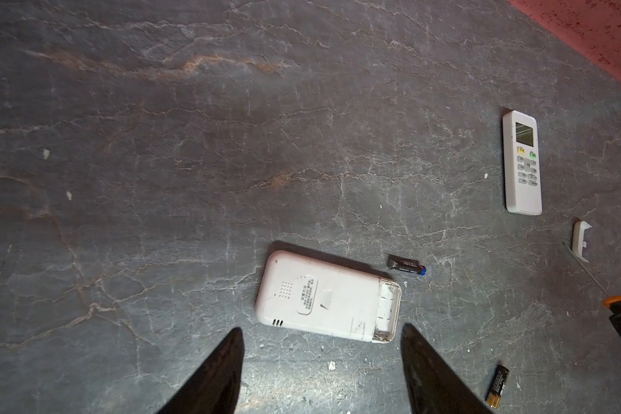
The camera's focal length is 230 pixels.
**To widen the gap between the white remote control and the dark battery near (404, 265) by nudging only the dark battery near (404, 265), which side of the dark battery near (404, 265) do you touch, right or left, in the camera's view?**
right

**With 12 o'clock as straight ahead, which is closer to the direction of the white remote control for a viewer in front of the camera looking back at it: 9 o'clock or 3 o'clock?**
9 o'clock

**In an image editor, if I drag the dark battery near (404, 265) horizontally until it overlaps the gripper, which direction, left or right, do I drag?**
left

